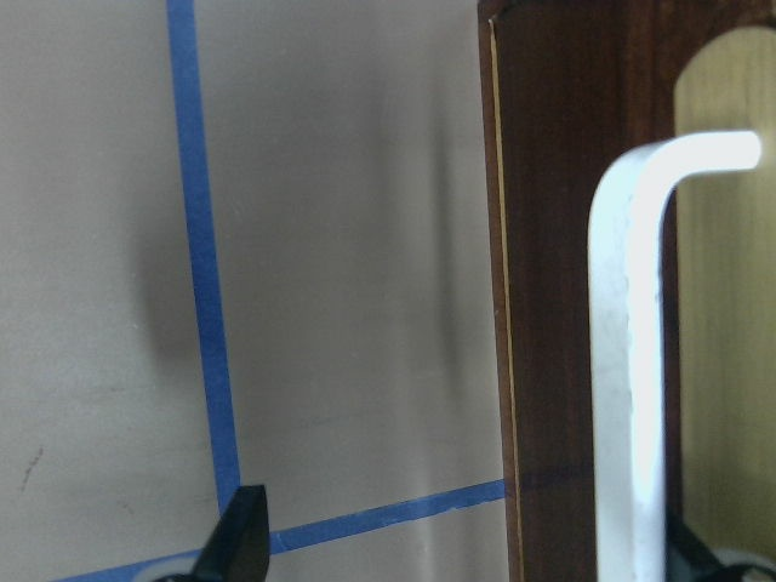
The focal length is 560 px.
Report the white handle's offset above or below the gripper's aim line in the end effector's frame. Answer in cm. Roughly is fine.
Up by 8cm.
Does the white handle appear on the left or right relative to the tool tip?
Right.
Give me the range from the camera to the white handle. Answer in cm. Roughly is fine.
About 12cm.
